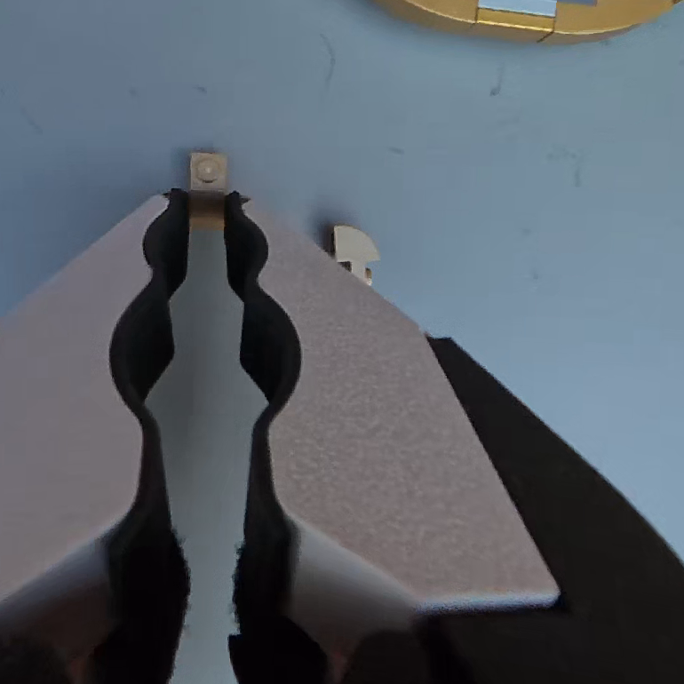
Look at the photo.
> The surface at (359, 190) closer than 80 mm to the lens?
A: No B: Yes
A: No
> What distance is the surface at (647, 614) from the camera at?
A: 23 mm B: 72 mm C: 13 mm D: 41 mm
B: 72 mm
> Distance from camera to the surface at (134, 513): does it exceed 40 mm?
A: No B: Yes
B: Yes
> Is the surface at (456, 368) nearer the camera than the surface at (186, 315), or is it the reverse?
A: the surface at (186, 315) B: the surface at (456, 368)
B: the surface at (456, 368)
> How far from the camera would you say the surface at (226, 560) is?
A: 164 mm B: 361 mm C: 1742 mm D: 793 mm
A: 164 mm
